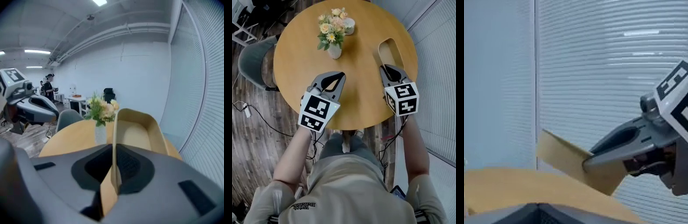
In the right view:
Input: What's the distance to the surface at (556, 71) from the camera position (meters)? Leave out the unit.
Output: 0.845
Input: Is the container at pixel (563, 158) at a shallower depth than the surface at (649, 75)?
Output: Yep.
Input: What distance is the surface at (674, 208) from the camera at (meters)? Leave out the unit.
Output: 0.653
Input: Tell me the distance from the camera to the surface at (573, 88). I need it in meters. Leave out the unit.
Output: 0.815
Input: For this image, is the surface at (639, 21) less than 1 meter away from the camera?
Output: Yep.
